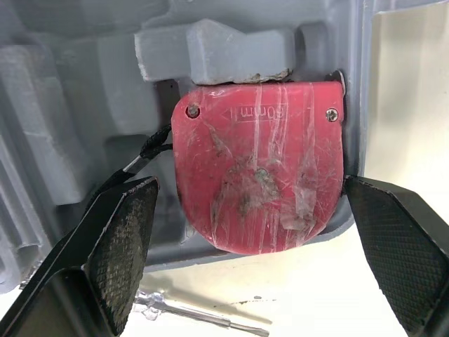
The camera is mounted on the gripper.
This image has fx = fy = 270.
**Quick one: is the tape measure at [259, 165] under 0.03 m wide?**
no

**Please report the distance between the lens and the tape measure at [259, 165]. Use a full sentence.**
The tape measure at [259, 165] is at a depth of 8.7 cm.

